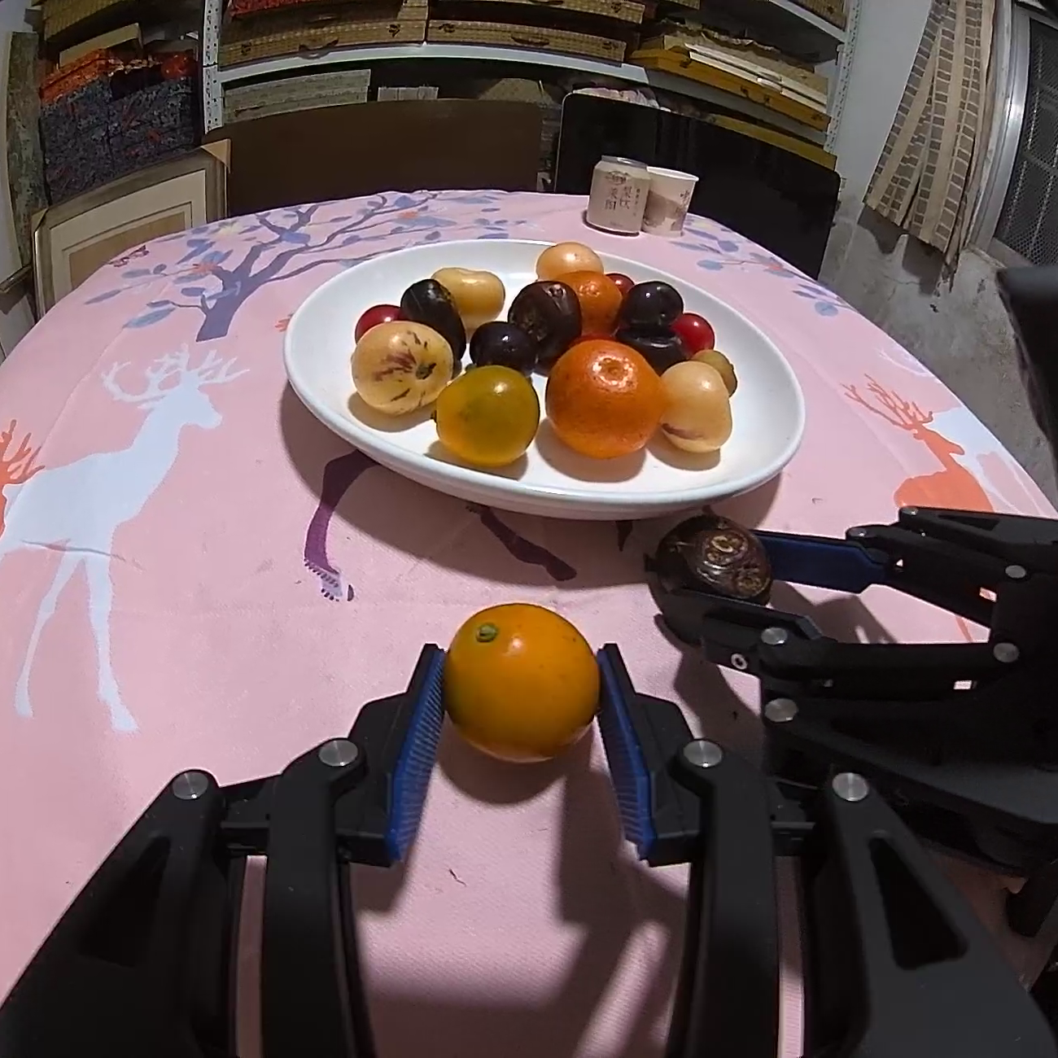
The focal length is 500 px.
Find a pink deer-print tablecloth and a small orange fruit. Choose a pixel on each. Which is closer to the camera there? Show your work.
Pink deer-print tablecloth: at (120, 570), depth ≈ 14.5 cm
Small orange fruit: at (522, 680), depth ≈ 10.1 cm
Depths: 10.1 < 14.5
Answer: small orange fruit
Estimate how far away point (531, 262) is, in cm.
31.2
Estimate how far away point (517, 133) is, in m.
1.015
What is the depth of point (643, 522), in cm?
19.2
